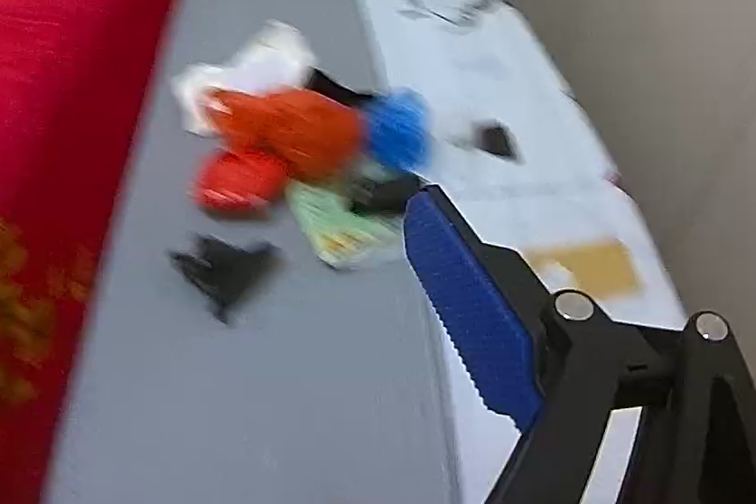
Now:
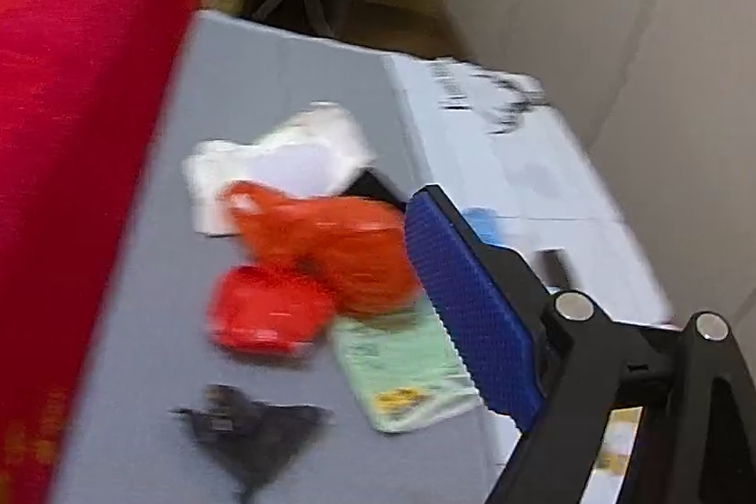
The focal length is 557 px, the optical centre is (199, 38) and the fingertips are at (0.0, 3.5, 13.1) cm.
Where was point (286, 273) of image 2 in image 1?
[251, 152]
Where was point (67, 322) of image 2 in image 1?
[89, 198]
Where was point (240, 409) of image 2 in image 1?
[218, 254]
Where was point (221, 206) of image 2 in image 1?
[201, 110]
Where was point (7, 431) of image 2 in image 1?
[49, 272]
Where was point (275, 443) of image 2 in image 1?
[245, 274]
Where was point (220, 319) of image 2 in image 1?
[203, 189]
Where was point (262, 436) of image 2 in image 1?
[235, 270]
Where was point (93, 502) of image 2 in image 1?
[115, 326]
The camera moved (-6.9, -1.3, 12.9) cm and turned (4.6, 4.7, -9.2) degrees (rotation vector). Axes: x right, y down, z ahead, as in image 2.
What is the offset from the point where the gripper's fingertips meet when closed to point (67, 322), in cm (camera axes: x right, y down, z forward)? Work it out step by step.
In image 1: (89, 198)
Lens distortion: too large to triangulate
Depth by eye ≈ 26.7 cm
Right of the camera ≈ -7.2 cm
Down from the camera ≈ 15.4 cm
From the fingertips = (right, down, depth) − fingertips = (-7.2, 15.4, 26.7) − (0.0, 3.5, 13.1) = (-7.2, 11.9, 13.6) cm
Between the fingers? no
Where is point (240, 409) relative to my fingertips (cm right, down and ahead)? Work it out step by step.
In image 1: (218, 254)
Lens distortion: too large to triangulate
Depth by eye ≈ 25.1 cm
Right of the camera ≈ 2.2 cm
Down from the camera ≈ 20.0 cm
From the fingertips = (right, down, depth) − fingertips = (2.2, 20.0, 25.1) − (0.0, 3.5, 13.1) = (2.2, 16.5, 12.0) cm
Between the fingers? no
